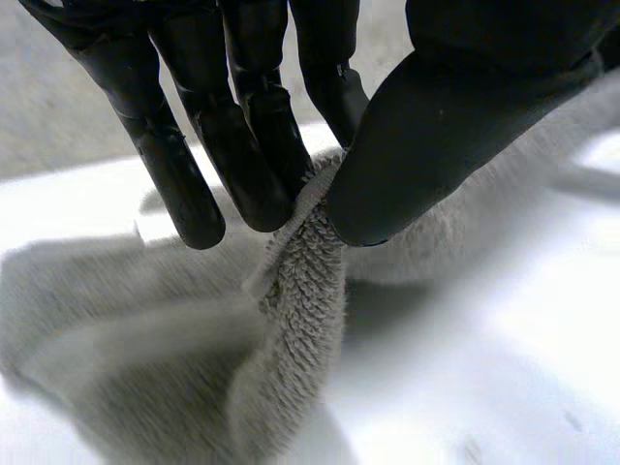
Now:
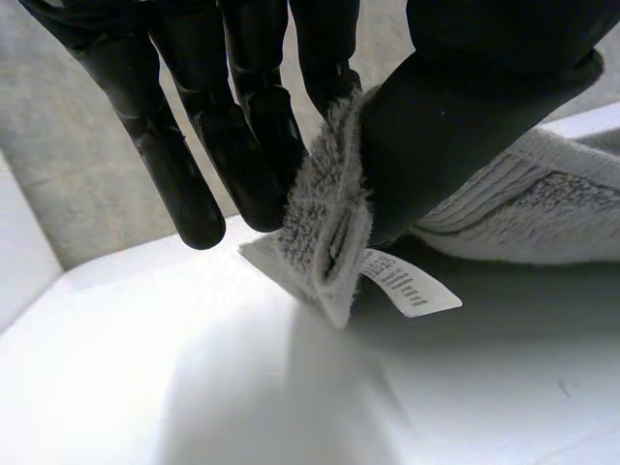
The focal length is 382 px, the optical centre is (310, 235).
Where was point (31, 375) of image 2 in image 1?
out of view
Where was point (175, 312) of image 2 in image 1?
out of view
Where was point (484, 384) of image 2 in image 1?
[94, 347]
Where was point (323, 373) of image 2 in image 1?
out of view
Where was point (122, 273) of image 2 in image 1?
out of view
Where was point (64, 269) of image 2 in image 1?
out of view
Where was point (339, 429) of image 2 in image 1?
out of view
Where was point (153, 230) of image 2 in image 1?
out of view
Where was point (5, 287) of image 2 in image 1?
out of view
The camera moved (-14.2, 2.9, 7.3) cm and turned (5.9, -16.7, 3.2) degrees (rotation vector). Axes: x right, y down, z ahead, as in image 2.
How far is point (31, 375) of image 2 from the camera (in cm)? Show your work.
Match in image 1: out of view, so can't triangulate
Depth by eye ≈ 31.5 cm
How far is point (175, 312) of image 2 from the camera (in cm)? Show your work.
Match in image 1: out of view, so can't triangulate
Depth by eye ≈ 35.7 cm
